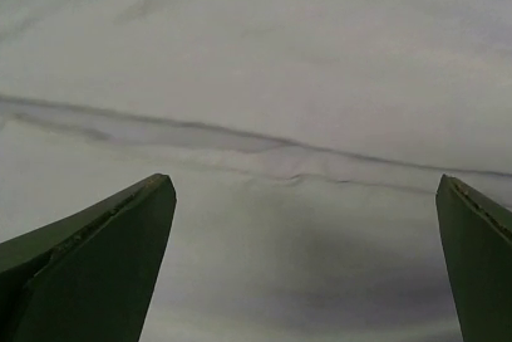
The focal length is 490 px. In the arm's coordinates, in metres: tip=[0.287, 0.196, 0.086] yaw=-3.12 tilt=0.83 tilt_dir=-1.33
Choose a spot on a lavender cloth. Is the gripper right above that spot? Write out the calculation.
Lavender cloth: pixel (325, 102)
Going straight down, the gripper lands at: (351, 158)
Error right in the image ~ -0.011 m
Error up in the image ~ 0.025 m
Image right, in the arm's axes = (cos(yaw), sin(yaw)) = (cos(-3.12), sin(-3.12)) = (-1.000, -0.022)
Image up, in the arm's axes = (-sin(yaw), cos(yaw)) = (0.022, -1.000)
Move = error right * image right + error up * image up = -0.011 * (-1.000, -0.022) + 0.025 * (0.022, -1.000) = (0.012, -0.025) m
New position = tip + move = (0.287, 0.196) + (0.012, -0.025) = (0.299, 0.171) m
Length of the move = sqrt(0.012**2 + (-0.025)**2) = 0.028 m
Lined up (within 0.02 m)? 0.028 >= 0.02, so no
